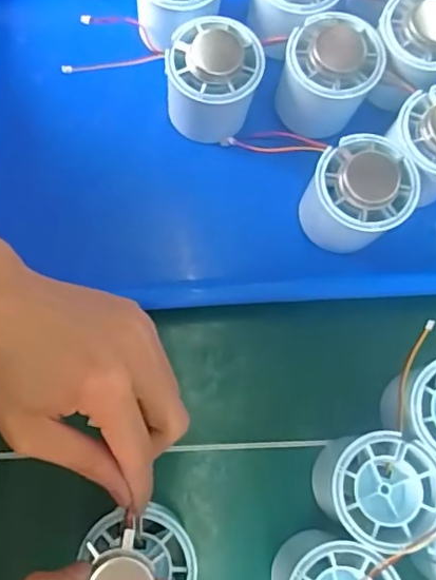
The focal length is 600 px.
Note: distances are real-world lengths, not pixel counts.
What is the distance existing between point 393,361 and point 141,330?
182 mm

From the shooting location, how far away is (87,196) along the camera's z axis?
40.5 centimetres

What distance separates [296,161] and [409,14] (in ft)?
0.35

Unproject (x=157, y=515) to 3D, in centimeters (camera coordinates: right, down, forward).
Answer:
(-2.9, 10.8, 28.4)

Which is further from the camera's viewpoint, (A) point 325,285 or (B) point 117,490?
(A) point 325,285

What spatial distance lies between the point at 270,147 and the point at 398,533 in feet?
0.72

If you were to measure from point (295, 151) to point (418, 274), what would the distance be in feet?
0.33

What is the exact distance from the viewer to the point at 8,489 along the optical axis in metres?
0.40

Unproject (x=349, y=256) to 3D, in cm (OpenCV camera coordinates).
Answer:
(7.9, -2.0, 37.0)

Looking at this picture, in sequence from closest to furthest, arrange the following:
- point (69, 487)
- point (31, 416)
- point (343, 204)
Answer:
1. point (31, 416)
2. point (343, 204)
3. point (69, 487)

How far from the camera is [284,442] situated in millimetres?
347

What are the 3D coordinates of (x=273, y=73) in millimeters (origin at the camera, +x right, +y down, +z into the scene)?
(36, -145, 401)

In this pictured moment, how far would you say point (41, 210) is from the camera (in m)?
0.41

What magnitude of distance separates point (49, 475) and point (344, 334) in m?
0.22

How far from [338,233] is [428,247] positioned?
52mm

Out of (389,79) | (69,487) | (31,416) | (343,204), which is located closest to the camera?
(31,416)

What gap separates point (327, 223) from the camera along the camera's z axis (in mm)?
368

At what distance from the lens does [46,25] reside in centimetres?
40.9

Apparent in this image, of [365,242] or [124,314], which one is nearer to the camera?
[124,314]

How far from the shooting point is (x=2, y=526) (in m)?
0.39

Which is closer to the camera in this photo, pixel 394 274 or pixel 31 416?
pixel 31 416

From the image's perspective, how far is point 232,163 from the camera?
380 mm

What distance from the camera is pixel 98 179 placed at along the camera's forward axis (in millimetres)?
402
